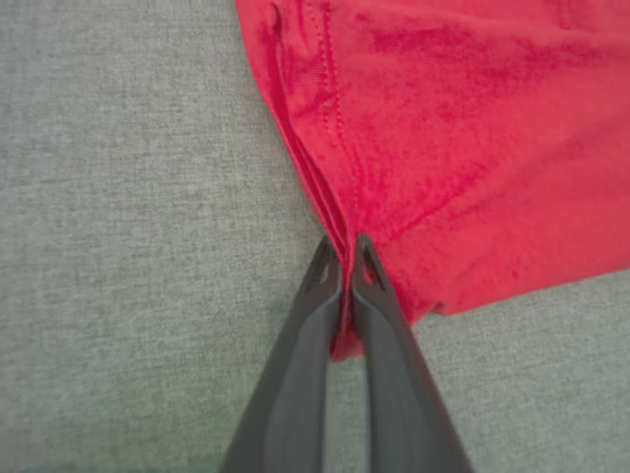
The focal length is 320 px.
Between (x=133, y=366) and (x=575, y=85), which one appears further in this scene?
(x=575, y=85)

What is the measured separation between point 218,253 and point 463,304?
82 mm

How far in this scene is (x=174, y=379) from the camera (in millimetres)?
96

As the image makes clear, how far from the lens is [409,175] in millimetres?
110

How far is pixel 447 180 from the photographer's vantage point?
11.1 centimetres

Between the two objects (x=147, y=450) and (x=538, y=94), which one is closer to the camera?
(x=147, y=450)

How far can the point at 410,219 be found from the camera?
0.107 meters

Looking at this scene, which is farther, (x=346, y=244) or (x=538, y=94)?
(x=538, y=94)

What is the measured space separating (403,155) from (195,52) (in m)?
0.082

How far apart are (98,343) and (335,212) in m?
0.079

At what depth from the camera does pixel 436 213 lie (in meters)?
0.108

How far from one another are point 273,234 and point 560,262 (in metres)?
0.105

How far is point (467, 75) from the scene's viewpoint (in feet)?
0.392

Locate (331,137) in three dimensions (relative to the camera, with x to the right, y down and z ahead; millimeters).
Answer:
(6, -35, 111)

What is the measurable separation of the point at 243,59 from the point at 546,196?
0.408ft

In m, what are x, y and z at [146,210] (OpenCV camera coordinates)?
(-0.051, -0.008, 0.101)

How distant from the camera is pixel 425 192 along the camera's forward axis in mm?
109

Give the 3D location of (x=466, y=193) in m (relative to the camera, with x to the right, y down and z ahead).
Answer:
(0.054, -0.016, 0.110)

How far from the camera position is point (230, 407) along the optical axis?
0.096 meters

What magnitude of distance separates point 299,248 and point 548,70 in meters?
0.127

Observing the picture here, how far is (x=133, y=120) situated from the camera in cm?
10.6
